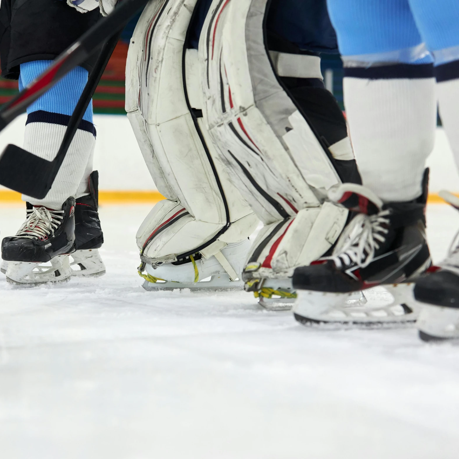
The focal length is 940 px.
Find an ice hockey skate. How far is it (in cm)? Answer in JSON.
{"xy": [367, 265], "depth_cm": 179.9}
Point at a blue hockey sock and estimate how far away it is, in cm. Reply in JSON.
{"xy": [54, 132], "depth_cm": 248.3}
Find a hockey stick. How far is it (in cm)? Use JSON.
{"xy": [23, 157], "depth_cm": 208.0}
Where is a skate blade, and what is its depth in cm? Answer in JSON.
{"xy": [356, 310], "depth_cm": 183.0}
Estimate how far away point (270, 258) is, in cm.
197.8
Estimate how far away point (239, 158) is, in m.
2.086
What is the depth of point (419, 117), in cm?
182.0
